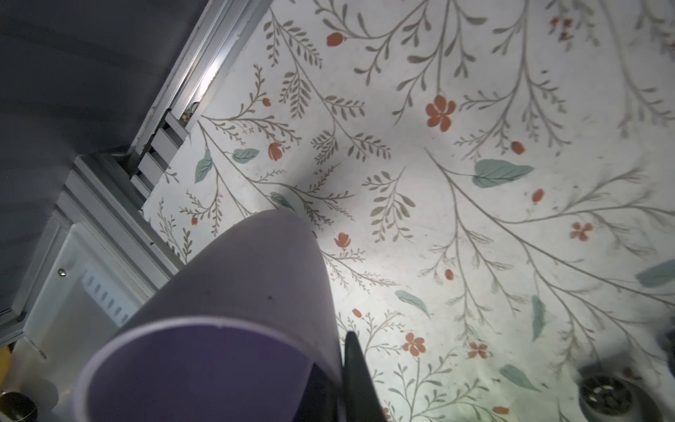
camera depth of the point at (589, 318) - 16 cm.
distant one of the point at (76, 163), the point at (604, 390) - The point at (76, 163).
foreground pick, the point at (275, 157) vs the point at (419, 104) - The point at (419, 104).
the point at (169, 155) z-depth - 23 cm.
depth to the point at (606, 221) - 14 cm.
the point at (604, 390)–the point at (419, 104) distance - 21 cm.
